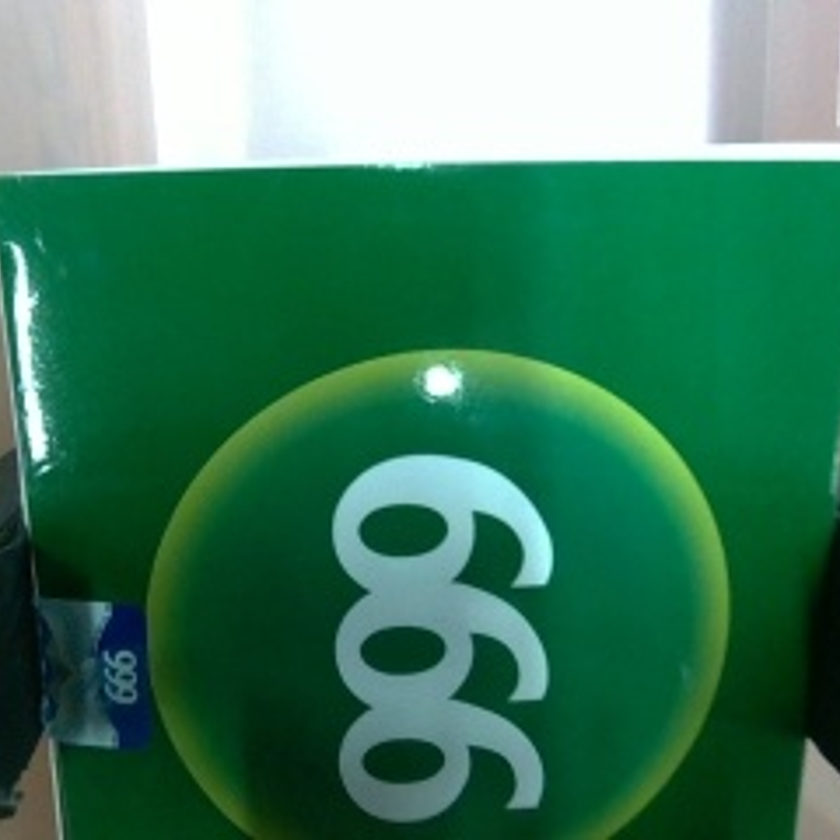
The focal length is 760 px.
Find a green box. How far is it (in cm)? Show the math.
Position in the image: (428, 400)
Edge pixels: (26, 491), (831, 491)
Size in pixels = 831 − 26 = 805 px
True size ≈ 7.8 cm
Distance from the camera = focal length × true size / size in pixels = 760 × 7.8 / 805 = 7.4 cm
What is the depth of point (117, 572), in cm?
7.5
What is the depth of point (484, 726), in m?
0.076
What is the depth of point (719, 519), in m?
0.073
